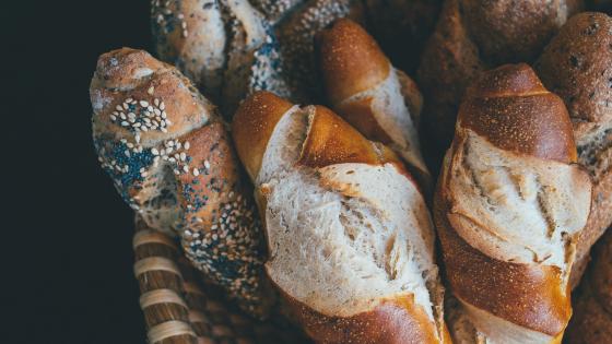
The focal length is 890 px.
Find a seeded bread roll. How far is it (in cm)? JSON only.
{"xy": [177, 168], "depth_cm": 36.1}
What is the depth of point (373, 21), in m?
0.435
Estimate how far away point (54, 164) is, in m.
0.454
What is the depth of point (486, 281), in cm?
34.0
